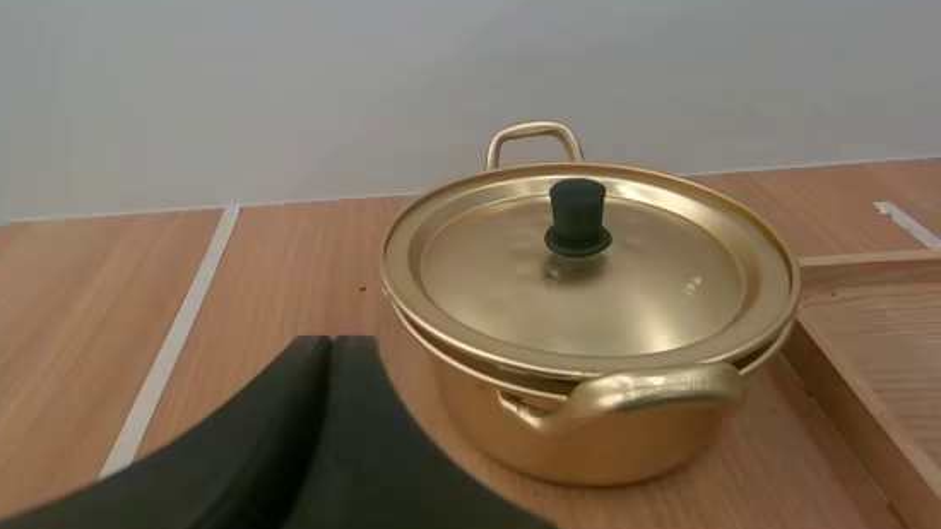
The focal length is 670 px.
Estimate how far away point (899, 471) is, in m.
0.243
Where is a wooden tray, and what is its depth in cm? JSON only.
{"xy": [863, 351], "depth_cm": 30.9}
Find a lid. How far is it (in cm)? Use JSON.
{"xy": [570, 267], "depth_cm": 27.1}
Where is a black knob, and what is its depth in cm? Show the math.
Location: (577, 233)
Opposite edges: (579, 178), (579, 255)
Span in the image = 255 - 178 = 77 px
Physical span ≈ 3.2 cm
Depth = focal length · physical span / span in the image = 670 · 3.2 / 77 = 27.8 cm
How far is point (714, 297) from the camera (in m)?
0.254
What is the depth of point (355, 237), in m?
0.459
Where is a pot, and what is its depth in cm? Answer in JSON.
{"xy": [596, 305], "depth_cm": 25.3}
